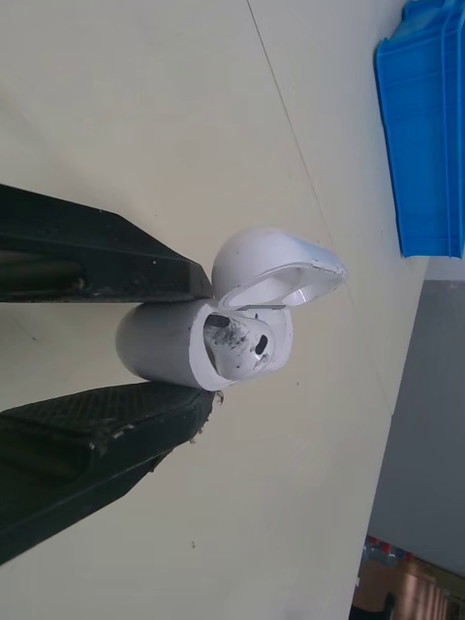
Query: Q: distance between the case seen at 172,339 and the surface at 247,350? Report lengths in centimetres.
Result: 1.5
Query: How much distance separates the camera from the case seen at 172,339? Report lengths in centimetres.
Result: 7.7
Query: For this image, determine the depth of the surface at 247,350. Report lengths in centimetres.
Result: 7.6
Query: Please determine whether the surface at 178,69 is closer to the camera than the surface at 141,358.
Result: No.
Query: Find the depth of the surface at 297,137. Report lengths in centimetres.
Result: 28.2
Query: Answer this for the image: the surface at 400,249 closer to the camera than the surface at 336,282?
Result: No.
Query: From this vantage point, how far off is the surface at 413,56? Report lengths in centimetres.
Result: 39.3
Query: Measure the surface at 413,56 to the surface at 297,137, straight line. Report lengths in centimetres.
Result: 22.5
